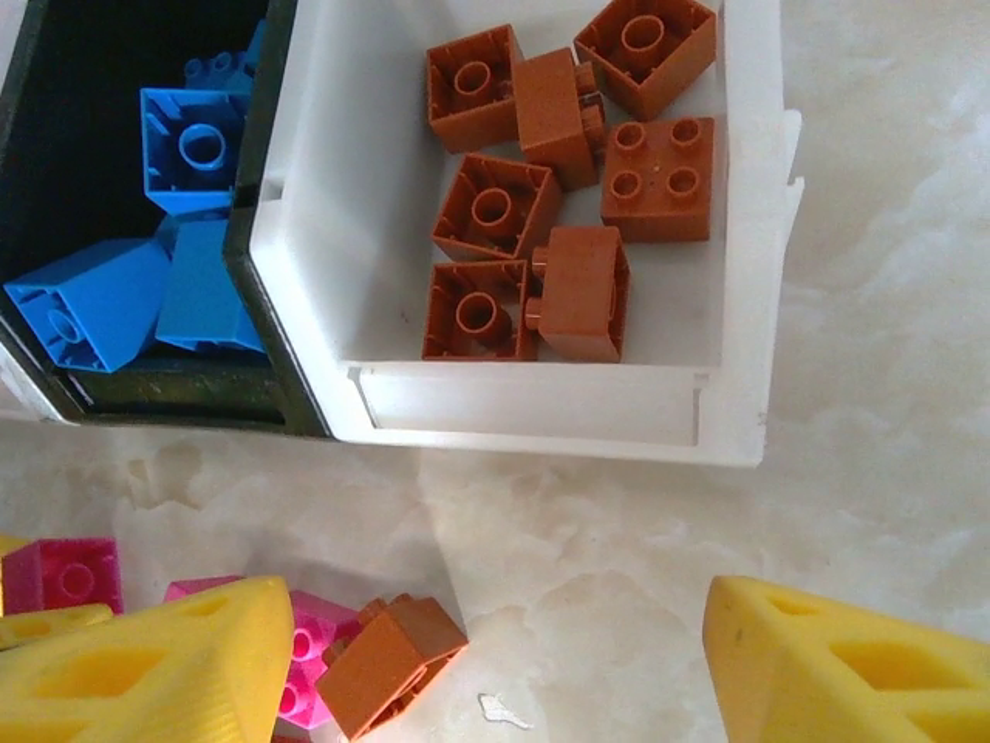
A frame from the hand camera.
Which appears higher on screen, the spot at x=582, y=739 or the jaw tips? the jaw tips
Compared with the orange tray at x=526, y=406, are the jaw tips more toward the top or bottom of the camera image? bottom
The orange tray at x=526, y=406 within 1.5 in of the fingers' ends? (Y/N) N
